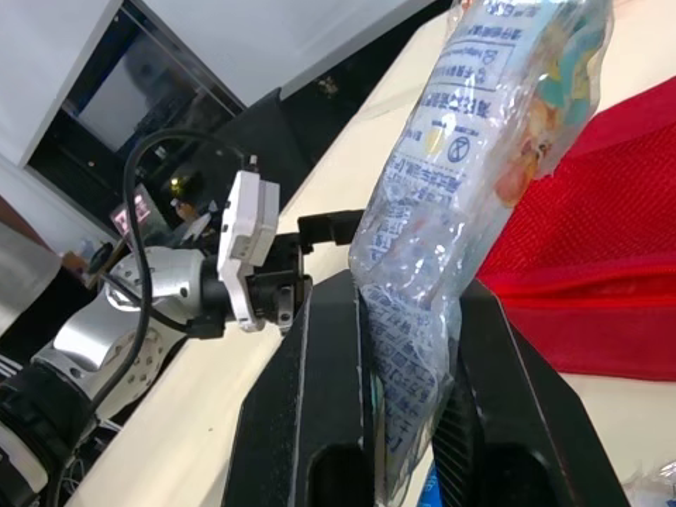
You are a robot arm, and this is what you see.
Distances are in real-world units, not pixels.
What is the Euclidean distance between the point at x=492, y=157 and the point at x=644, y=347? A rough figure will do. Answer in a sentence. That's roughly 19 centimeters.
What's the range from the camera to the point at x=644, y=347? A rough figure will do. Tell me briefly. Close to 22 centimeters.
The point at x=216, y=369: less than 30 centimeters from camera? Return a boolean. false
Depth reading at the point at x=644, y=275? A rough figure will do. Tell me briefly. Estimated at 24 centimeters.
Find the distance between the point at x=341, y=313 and the camera. A rough figure will do. Answer in a sentence. I'd say 7 centimeters.
How far would I have to move to get from the point at x=637, y=495 to the point at x=216, y=369 in a straight line? A rough figure will do. Tell me briefly. Roughly 40 centimeters in a straight line.
In this picture, how far from the camera is the point at x=637, y=495? A rough figure will do. Tell me briefly. Estimated at 18 centimeters.
